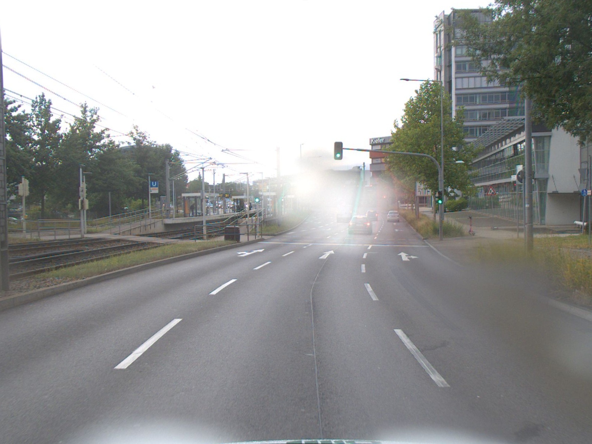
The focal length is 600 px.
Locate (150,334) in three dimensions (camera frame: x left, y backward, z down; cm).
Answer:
(192, -788, 141)

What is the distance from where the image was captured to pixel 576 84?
10.8m

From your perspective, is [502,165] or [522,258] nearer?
[522,258]

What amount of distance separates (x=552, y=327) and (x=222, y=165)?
49282 millimetres

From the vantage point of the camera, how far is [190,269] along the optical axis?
57.7 ft

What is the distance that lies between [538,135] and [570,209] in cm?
4115

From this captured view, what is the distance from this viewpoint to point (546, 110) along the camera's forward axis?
1181 centimetres

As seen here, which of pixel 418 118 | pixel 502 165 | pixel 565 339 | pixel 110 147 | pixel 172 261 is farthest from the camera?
pixel 110 147

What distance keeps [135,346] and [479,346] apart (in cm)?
422

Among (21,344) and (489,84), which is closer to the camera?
(21,344)

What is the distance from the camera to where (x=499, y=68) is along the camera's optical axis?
12413 millimetres

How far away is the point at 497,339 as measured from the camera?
789 cm

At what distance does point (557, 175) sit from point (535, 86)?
1747 inches

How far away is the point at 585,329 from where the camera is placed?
890cm

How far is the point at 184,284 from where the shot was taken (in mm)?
13869

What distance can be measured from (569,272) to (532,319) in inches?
78.4

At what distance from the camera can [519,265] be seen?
559 inches

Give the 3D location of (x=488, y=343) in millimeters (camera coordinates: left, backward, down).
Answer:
(-2433, -7542, 1471)

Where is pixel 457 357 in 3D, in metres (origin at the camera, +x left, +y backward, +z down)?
(-1.85, -6.85, 1.49)

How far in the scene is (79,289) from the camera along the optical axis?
41.2ft

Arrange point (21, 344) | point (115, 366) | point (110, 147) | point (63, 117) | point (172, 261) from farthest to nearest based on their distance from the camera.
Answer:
point (110, 147)
point (63, 117)
point (172, 261)
point (21, 344)
point (115, 366)

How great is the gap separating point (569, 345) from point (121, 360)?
5.50m

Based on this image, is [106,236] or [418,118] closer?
[106,236]
